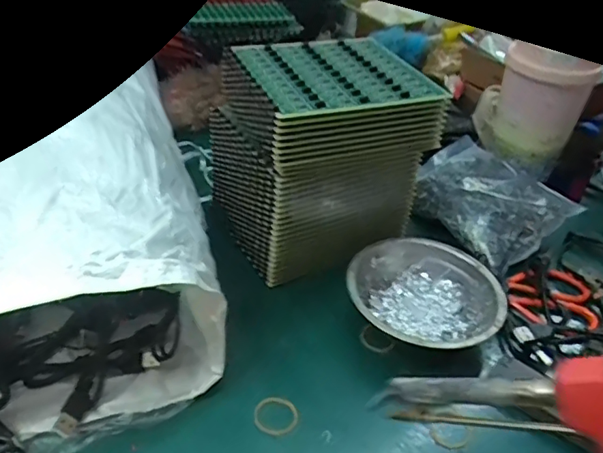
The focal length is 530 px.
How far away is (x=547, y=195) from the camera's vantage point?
542 mm

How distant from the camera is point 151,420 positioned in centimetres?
36.6

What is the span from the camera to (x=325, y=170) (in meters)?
0.473

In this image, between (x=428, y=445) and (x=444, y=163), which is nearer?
(x=428, y=445)

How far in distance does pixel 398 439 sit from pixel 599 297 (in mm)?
238

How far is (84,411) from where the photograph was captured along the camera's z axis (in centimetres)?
36.5

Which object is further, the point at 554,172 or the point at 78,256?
the point at 554,172

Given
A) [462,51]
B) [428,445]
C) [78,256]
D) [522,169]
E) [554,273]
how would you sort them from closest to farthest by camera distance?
[78,256] → [428,445] → [554,273] → [522,169] → [462,51]

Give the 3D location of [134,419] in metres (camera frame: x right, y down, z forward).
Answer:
(-0.114, 0.132, 0.363)

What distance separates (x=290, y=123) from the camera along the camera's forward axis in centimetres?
41.0

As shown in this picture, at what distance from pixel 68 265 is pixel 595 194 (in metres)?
0.579

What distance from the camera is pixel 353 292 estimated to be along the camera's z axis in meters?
0.435

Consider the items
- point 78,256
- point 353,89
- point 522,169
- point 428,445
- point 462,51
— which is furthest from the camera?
point 462,51

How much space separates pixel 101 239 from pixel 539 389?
0.839ft

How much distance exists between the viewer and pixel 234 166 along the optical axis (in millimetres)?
510

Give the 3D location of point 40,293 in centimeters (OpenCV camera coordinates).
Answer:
(-14.7, 3.8, 30.0)

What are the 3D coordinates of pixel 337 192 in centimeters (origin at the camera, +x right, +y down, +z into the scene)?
(3.4, -3.1, 49.3)

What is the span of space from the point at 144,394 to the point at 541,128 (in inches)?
17.51

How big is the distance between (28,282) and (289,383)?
19.9 cm

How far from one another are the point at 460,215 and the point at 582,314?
0.147 meters

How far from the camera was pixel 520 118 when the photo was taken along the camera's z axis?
1.809ft

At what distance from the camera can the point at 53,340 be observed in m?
0.409

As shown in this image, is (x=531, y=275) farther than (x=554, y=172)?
No
